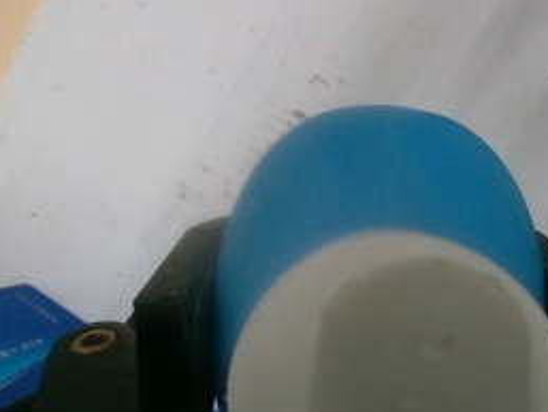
* **the blue bottle located at (374, 208) depth (from camera):** 65 mm.
* **depth of the point at (303, 218):** 68 mm.
* **sensor-to-point at (122, 37) distance:** 428 mm.
* **viewer distance to the point at (79, 80):** 438 mm.
